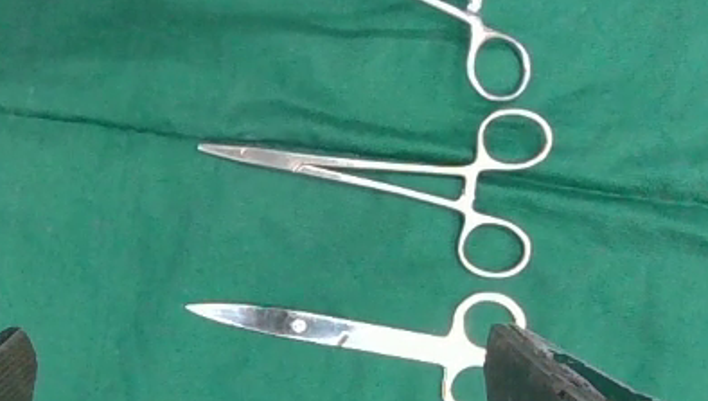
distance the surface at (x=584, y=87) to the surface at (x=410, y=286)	10.6 centimeters
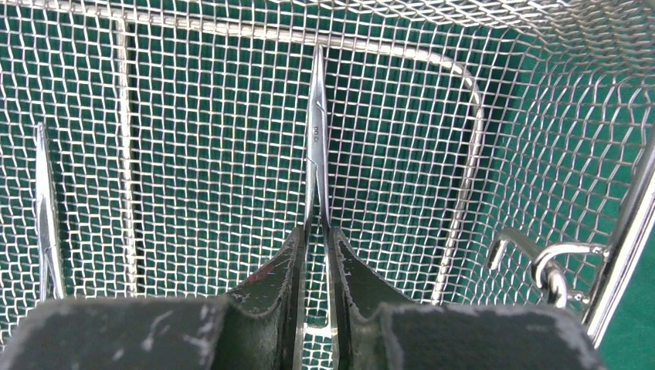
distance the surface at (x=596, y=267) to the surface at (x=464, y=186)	6.3 centimeters
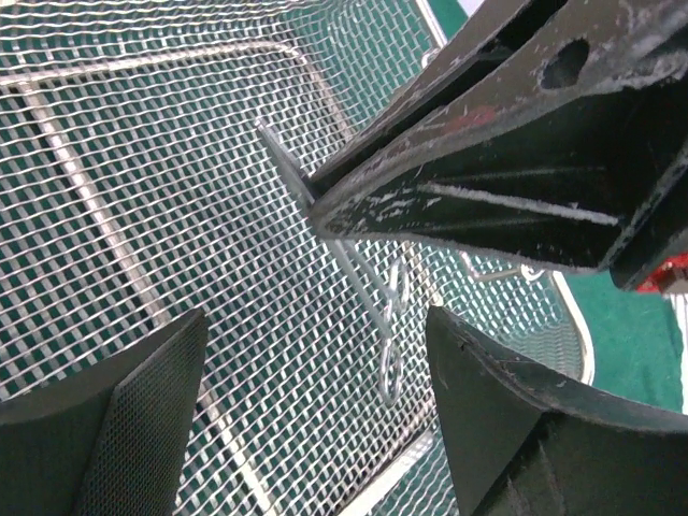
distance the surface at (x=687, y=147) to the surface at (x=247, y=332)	15.3 centimeters
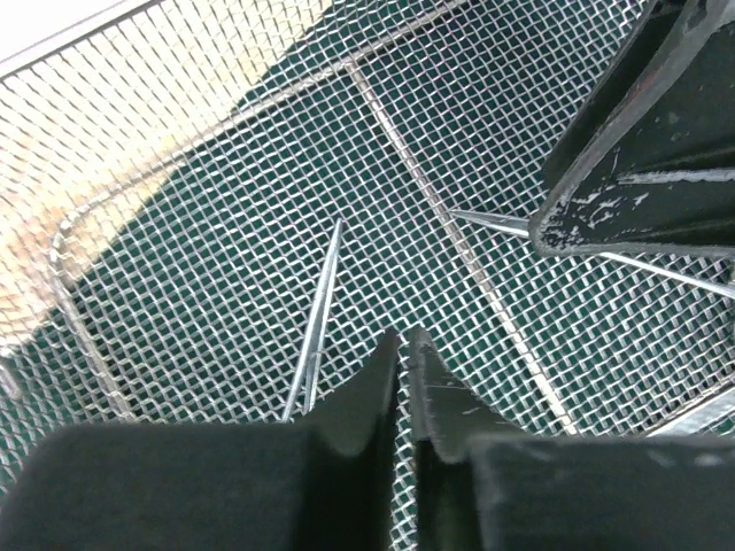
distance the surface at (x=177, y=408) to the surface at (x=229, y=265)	6.2 centimeters
